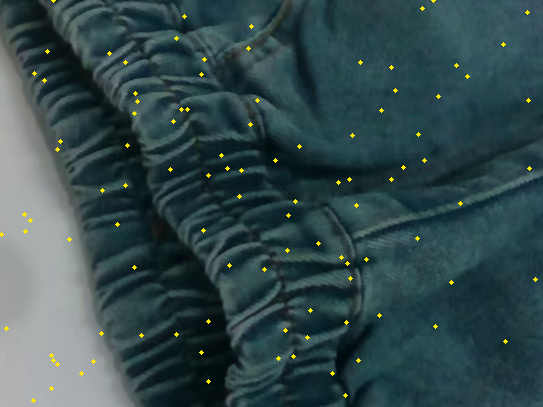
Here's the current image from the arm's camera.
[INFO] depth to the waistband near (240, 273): 21.8 cm
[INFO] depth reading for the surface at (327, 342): 22.3 cm
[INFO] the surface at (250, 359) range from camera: 21.0 cm
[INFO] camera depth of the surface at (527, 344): 26.6 cm
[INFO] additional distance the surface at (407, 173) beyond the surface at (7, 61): 3.6 cm
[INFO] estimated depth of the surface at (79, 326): 20.9 cm
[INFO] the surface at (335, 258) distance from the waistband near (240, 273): 3.0 cm
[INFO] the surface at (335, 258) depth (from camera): 23.2 cm
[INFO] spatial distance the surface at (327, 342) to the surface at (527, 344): 8.1 cm
